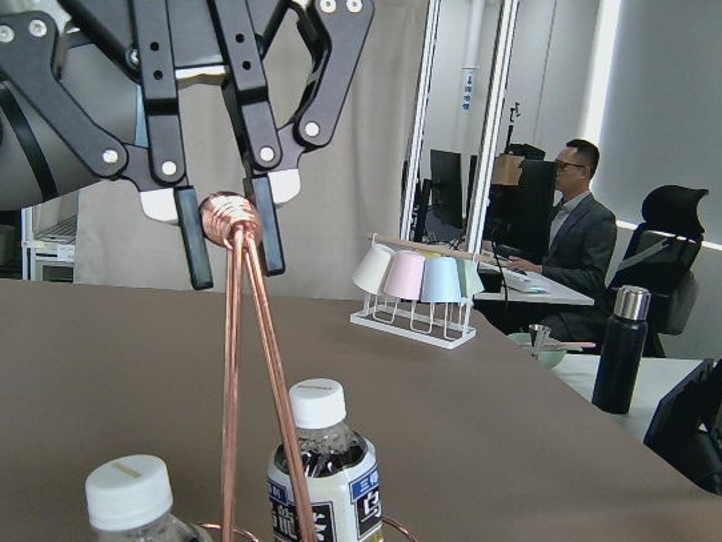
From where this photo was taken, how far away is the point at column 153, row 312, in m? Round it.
1.16 m
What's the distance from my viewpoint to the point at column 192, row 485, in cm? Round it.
61 cm
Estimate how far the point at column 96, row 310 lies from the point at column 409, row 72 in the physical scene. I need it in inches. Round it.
48 in
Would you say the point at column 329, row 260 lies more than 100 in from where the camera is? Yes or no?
no
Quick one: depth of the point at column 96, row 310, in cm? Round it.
114 cm
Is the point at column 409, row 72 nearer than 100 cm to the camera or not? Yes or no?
no
